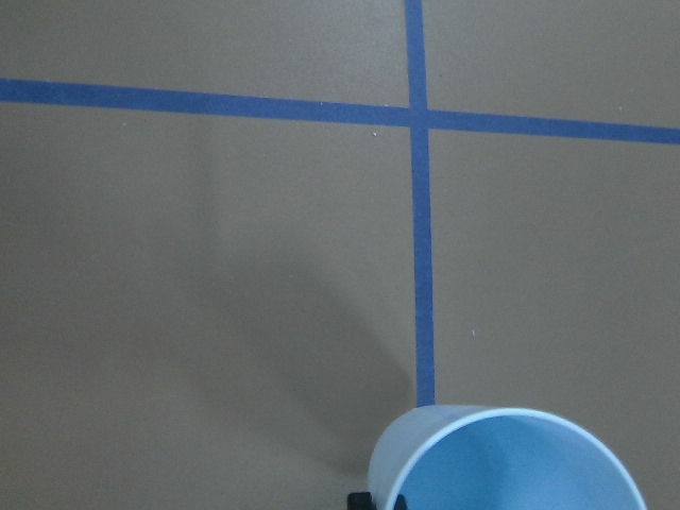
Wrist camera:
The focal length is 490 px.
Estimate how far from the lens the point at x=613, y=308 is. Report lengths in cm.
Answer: 28.1 centimetres.
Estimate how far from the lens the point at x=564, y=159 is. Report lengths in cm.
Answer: 27.6 centimetres.
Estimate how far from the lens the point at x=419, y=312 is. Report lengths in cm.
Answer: 25.0 centimetres.
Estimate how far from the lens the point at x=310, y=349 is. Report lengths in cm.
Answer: 23.5 centimetres.
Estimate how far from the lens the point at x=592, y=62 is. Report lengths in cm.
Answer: 28.3 centimetres.
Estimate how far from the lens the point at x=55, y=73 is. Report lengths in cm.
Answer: 21.2 centimetres.
